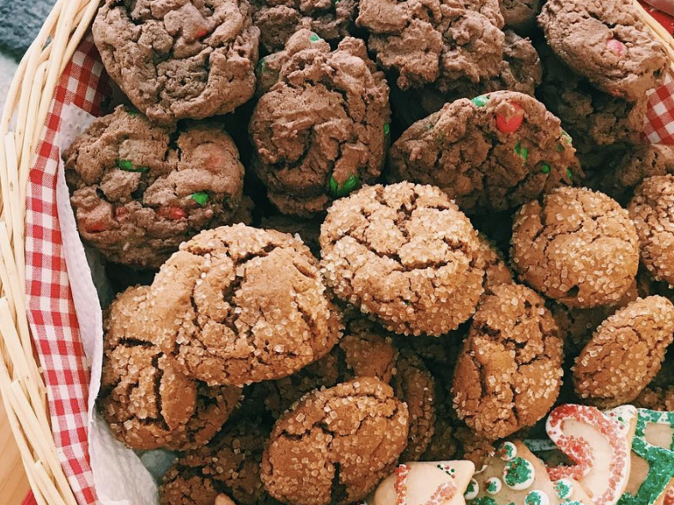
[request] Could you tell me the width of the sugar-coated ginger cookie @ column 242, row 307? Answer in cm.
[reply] The sugar-coated ginger cookie @ column 242, row 307: about 6.7 cm.
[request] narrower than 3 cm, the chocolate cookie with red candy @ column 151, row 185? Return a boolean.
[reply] False
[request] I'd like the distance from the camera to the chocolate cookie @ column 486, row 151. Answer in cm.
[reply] I'd say 44.0 cm.
